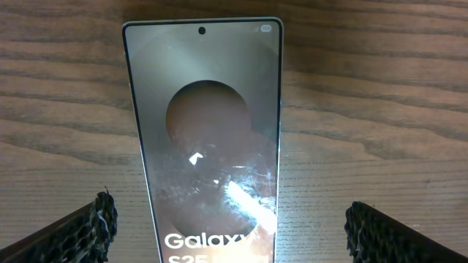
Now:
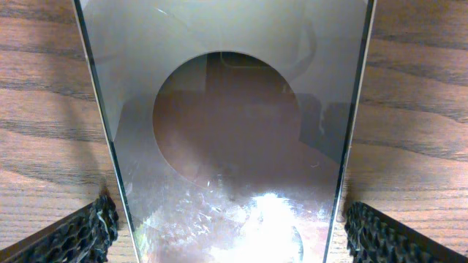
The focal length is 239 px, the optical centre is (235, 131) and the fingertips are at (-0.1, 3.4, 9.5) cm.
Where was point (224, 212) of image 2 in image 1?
[208, 177]
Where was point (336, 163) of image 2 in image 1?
[273, 142]
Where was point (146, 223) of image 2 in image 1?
[159, 187]
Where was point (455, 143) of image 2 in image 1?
[349, 131]
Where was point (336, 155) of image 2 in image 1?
[273, 138]
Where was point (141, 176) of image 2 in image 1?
[157, 155]
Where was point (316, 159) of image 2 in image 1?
[262, 140]
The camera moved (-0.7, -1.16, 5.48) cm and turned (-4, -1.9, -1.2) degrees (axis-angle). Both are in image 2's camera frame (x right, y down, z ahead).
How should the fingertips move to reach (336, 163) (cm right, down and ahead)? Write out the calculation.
Match in image 1: (273, 142)
Lens distortion: small
Corrected for the turn = (273, 142) rotated by (4, 1.9, 1.2) degrees = (281, 126)
Shift in x = 281 - 336 = -55 px
Pixels from centre = 281 - 235 = 46 px
Depth = (focal length × move right - pixels from centre × move ahead) / shift = (239 × (-0.7) - 46 × 5.48) / (-55) = (-167.3 - 252.08) / (-55) = -419.38 / (-55) = 7.6 cm
Right of the camera = (x - centre x) × depth / focal length = (336 - 235) × 7.6 / 239 = 3.2 cm
Down from the camera = (y - centre y) × depth / focal length = (163 - 131) × 7.6 / 239 = 1.0 cm
Offset = (right, down, depth) - fingertips = (3.2, 1.0, 7.6) - (-0.1, 3.4, 9.5) = (3.3, -2.4, -1.9) cm
Between the fingers? no
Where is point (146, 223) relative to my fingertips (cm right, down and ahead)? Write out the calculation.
Match in image 1: (159, 187)
Lens distortion: small
Corrected for the turn = (159, 187) rotated by (4, 1.9, 1.2) degrees = (168, 168)
Shift in y = 168 - 223 = -55 px
Pixels from centre = 168 - 131 = 37 px
Depth = (focal length × move down - pixels from centre × move ahead) / shift = (239 × (-1.16) - 37 × 5.48) / (-55) = (-277.24 - 202.76) / (-55) = -480 / (-55) = 8.7 cm
Right of the camera = (x - centre x) × depth / focal length = (146 - 235) × 8.7 / 239 = -3.2 cm
Down from the camera = (y - centre y) × depth / focal length = (223 - 131) × 8.7 / 239 = 3.3 cm
Offset = (right, down, depth) - fingertips = (-3.2, 3.3, 8.7) - (-0.1, 3.4, 9.5) = (-3.1, -0.1, -0.8) cm
Between the fingers? maybe
